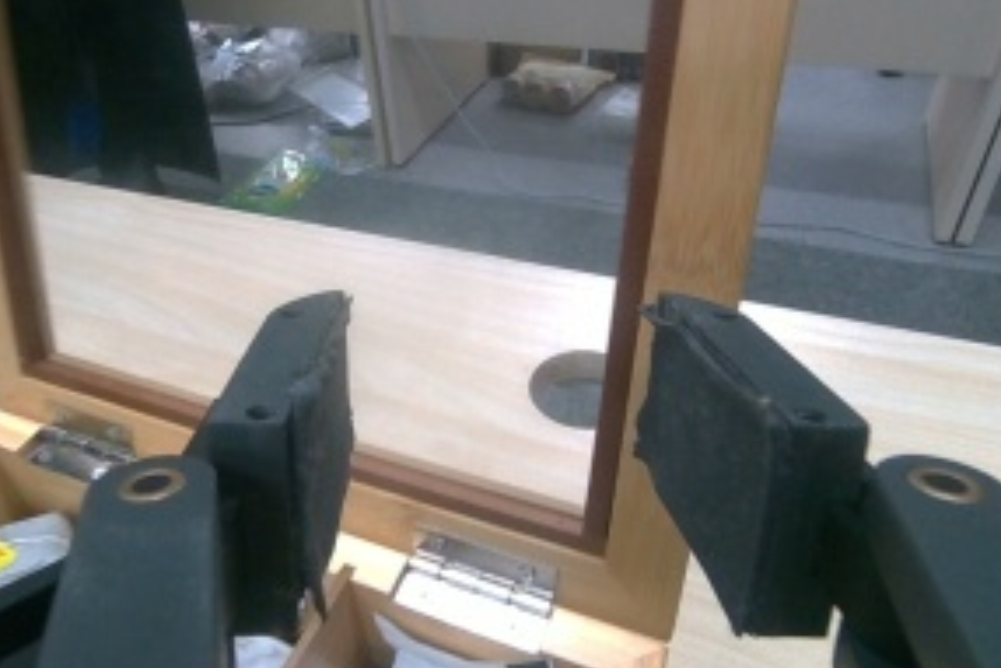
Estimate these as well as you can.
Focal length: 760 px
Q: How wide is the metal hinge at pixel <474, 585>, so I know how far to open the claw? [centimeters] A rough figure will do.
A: 2
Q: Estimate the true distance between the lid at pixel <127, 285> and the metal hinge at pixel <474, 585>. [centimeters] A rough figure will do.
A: 13
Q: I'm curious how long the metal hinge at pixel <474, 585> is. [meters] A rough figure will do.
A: 0.04
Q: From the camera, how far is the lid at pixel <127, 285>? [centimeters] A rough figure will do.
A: 23
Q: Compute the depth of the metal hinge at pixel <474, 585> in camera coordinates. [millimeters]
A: 190
